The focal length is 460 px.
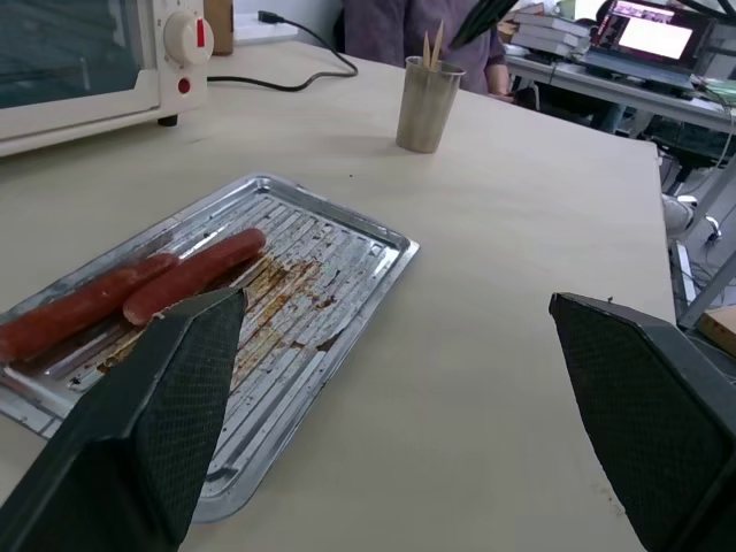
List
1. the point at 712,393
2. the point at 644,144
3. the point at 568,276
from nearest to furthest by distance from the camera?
the point at 712,393 → the point at 568,276 → the point at 644,144

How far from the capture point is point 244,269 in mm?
269

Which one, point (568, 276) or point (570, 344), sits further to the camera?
point (568, 276)

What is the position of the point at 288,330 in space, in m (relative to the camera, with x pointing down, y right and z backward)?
(0.026, -0.038, -0.234)

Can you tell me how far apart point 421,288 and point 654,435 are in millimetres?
219

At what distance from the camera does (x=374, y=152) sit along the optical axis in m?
0.464

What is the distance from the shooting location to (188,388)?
7.1cm

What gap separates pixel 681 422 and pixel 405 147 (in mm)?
458

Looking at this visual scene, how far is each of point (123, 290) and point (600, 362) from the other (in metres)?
0.208

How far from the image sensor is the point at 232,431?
0.596ft

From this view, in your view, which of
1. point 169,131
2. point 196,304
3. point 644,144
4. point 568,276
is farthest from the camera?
point 644,144

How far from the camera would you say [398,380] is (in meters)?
0.222

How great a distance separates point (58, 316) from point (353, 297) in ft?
0.473

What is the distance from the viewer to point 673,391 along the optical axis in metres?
0.064

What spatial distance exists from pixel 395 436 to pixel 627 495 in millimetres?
129

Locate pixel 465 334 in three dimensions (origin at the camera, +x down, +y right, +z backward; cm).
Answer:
(3.1, 5.9, -25.6)

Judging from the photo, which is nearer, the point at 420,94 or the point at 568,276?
the point at 568,276

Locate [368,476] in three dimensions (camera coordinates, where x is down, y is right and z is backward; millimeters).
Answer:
(78, 3, -179)

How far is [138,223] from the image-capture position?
29.5 centimetres

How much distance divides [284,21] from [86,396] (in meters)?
0.943

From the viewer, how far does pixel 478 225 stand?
0.369m

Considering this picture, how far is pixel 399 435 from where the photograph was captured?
7.73 inches

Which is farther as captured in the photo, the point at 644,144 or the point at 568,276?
the point at 644,144
